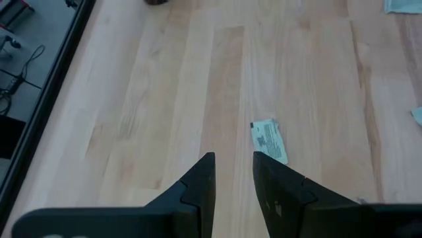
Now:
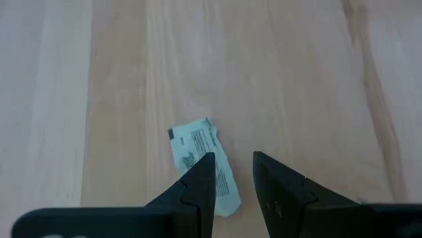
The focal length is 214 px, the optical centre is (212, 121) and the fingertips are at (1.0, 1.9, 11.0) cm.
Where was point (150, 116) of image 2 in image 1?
[241, 114]
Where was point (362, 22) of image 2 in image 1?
[367, 76]
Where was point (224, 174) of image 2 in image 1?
[279, 148]
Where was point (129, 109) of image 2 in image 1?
[229, 110]
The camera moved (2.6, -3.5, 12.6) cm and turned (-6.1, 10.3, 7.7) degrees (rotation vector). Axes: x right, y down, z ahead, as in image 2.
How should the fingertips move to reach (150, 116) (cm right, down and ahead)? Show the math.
In image 1: (241, 114)
Lens distortion: small
Corrected for the turn = (241, 114) rotated by (6.1, -10.3, -7.7) degrees = (200, 90)
Disparity in x = 200 − 150 = 50 px
Pixels from centre = 200 − 212 = -12 px
Depth = (focal length × move right − pixels from centre × move ahead) / disparity = (214 × 2.6 − (-12) × 12.6) / 50 = (556.4 − (-151.2)) / 50 = 707.6 / 50 = 14.2 cm
Right of the camera = (x − centre x) × depth / focal length = (150 − 212) × 14.2 / 214 = -4.1 cm
Down from the camera = (y − centre y) × depth / focal length = (116 − 121) × 14.2 / 214 = -0.3 cm
From the fingertips = (right, down, depth) − fingertips = (-4.1, -0.3, 14.2) − (1.0, 1.9, 11.0) = (-5.1, -2.2, 3.2) cm
Between the fingers? no
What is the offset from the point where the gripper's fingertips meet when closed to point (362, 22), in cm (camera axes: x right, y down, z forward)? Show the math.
In image 1: (367, 76)
Lens distortion: small
Corrected for the turn = (367, 76) rotated by (6.1, -10.3, -7.7) degrees = (310, 41)
Disparity in x = 310 − 362 = -52 px
Pixels from centre = 310 − 212 = 98 px
Depth = (focal length × move right − pixels from centre × move ahead) / disparity = (214 × 2.6 − 98 × 12.6) / (-52) = (556.4 − 1234.8) / (-52) = -678.4 / (-52) = 13.0 cm
Right of the camera ≈ 9.3 cm
Down from the camera ≈ -6.1 cm
From the fingertips = (right, down, depth) − fingertips = (9.3, -6.1, 13.0) − (1.0, 1.9, 11.0) = (8.3, -8.0, 2.0) cm
Between the fingers? no
